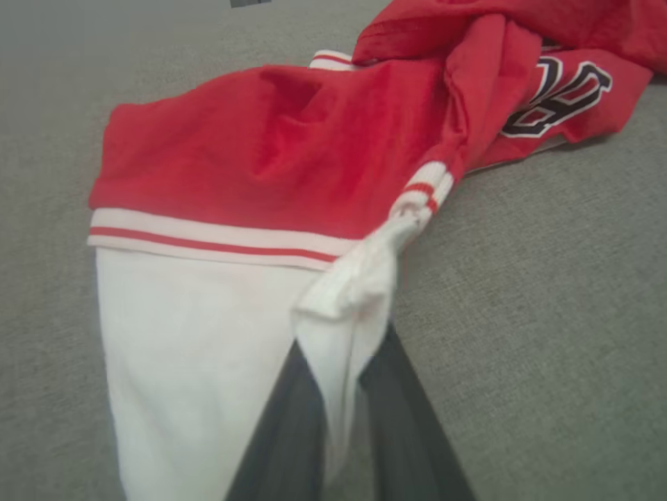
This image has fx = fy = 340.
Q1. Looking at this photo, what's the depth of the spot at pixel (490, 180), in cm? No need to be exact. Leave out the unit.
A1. 18

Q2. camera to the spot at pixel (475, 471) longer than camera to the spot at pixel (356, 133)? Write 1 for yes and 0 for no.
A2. 0

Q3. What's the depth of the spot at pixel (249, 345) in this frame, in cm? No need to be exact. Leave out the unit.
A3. 13

